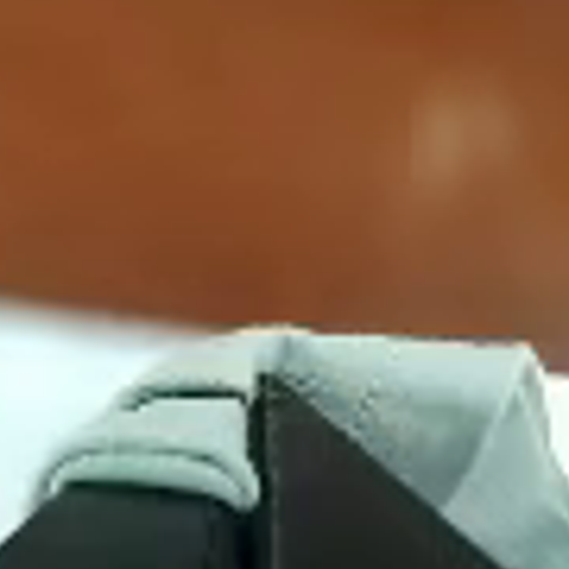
The surface at (546,230) is at a depth of 99 centimeters.
Looking through the camera, the surface at (243,180) is about 97 centimeters away.
Given the surface at (559,376) and the surface at (515,148), the farther one from the lens is the surface at (515,148).
From the viewpoint of this photo, the surface at (534,205) is 100 centimeters away.
